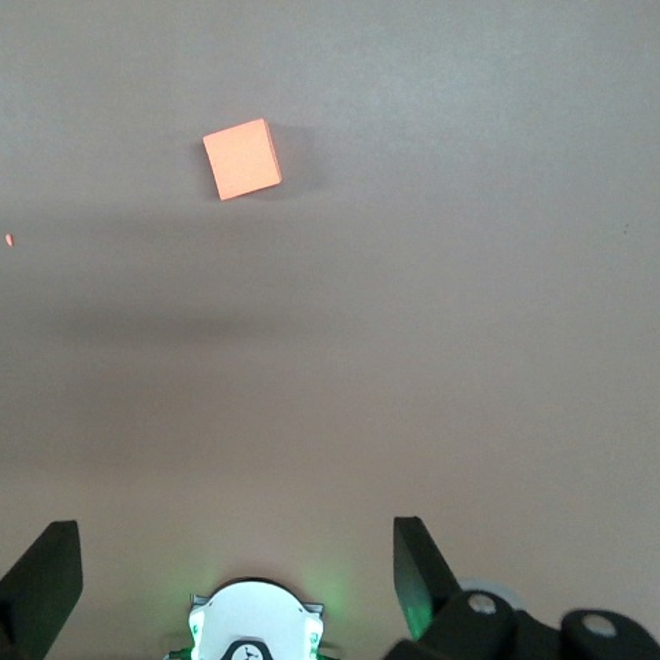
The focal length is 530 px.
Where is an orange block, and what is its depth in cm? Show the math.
Location: (244, 161)
Opposite edges: (234, 127), (252, 191)
Size in pixels = sqrt((252 - 234)**2 + (191 - 127)**2) = 66 px
True size ~ 6.0 cm
Depth = focal length * true size / size in pixels = 530 * 6.0 / 66 = 48.2 cm
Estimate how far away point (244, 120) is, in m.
0.542
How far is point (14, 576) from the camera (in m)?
0.118
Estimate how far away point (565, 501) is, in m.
0.659
